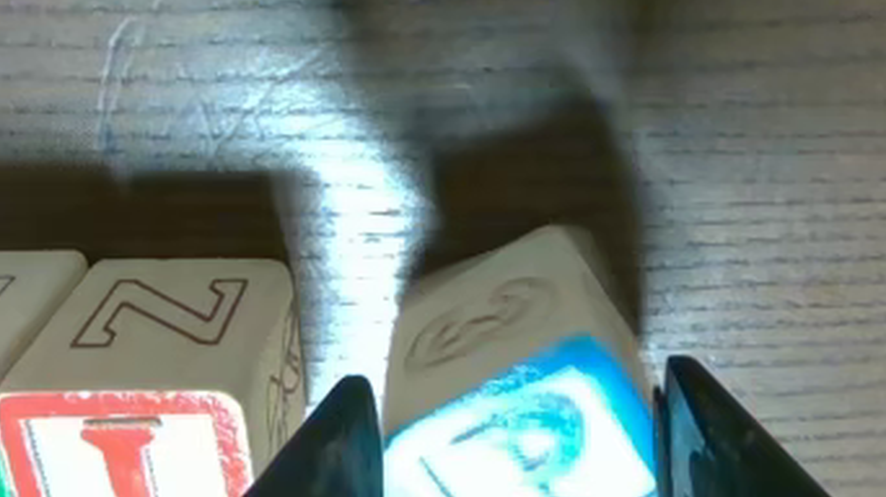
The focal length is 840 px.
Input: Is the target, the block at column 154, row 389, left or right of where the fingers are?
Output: Left
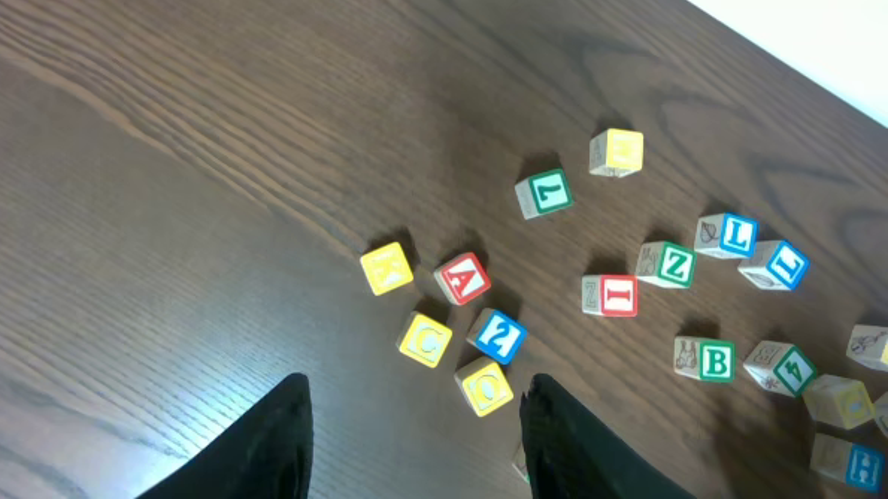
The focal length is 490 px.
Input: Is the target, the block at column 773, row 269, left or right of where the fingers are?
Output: Right
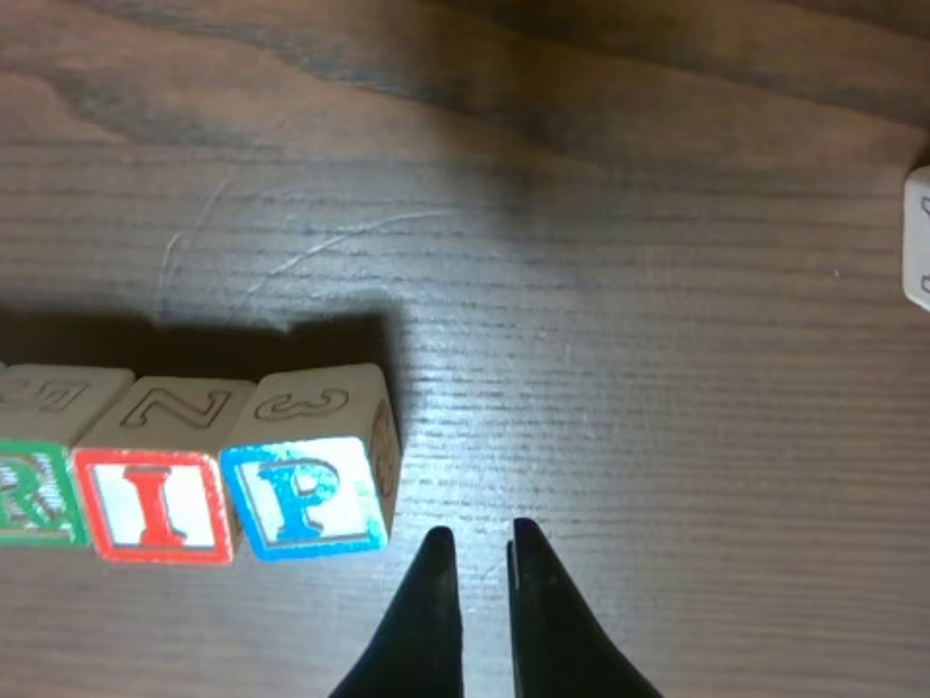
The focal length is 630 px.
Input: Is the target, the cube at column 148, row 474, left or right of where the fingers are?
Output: Left
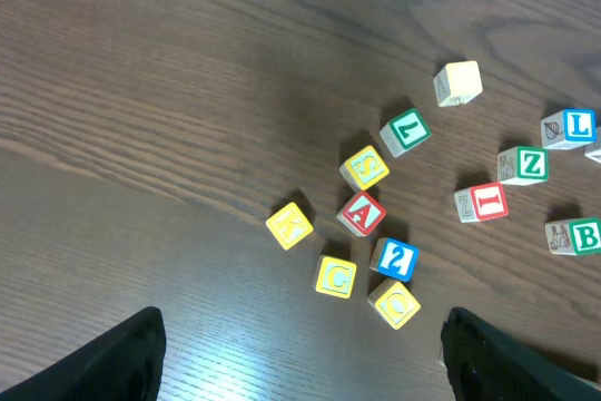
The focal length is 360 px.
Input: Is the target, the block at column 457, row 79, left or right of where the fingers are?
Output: Right
